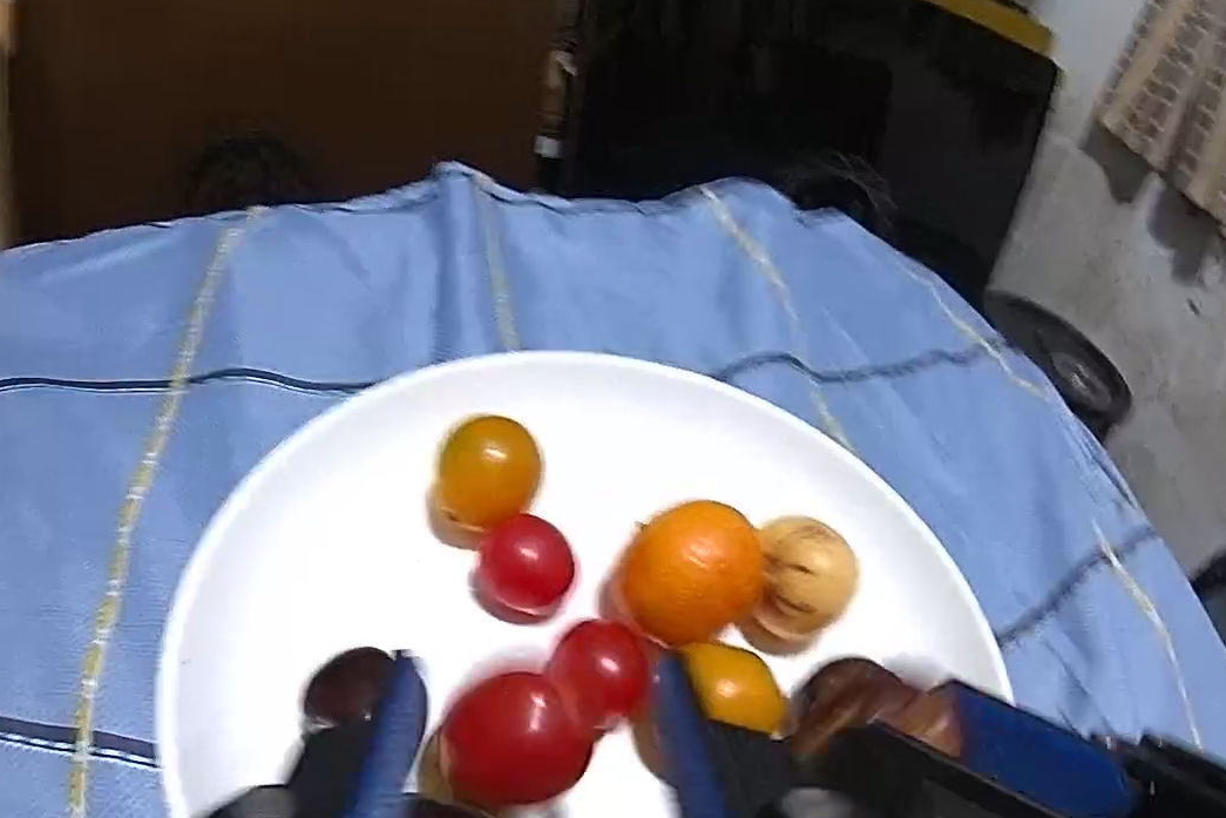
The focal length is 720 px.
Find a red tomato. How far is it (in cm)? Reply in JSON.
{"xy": [517, 745], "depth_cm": 17.1}
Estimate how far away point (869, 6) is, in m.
0.861
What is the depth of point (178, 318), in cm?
31.1
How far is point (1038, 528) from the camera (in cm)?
28.5
